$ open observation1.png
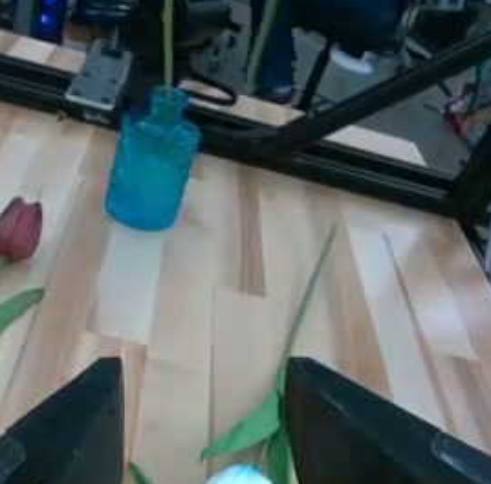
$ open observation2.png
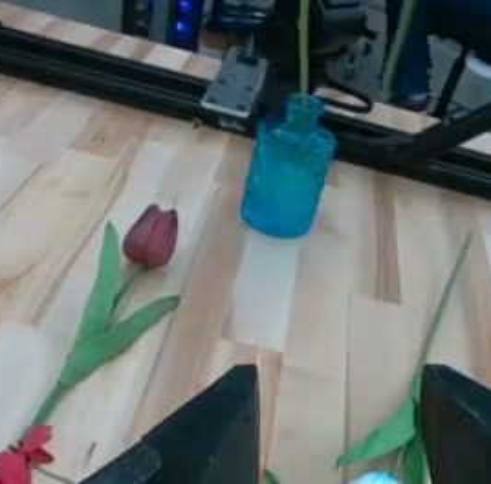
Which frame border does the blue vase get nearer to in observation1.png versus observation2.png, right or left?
Left
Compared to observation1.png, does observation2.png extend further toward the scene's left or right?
Left
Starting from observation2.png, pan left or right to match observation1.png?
Right
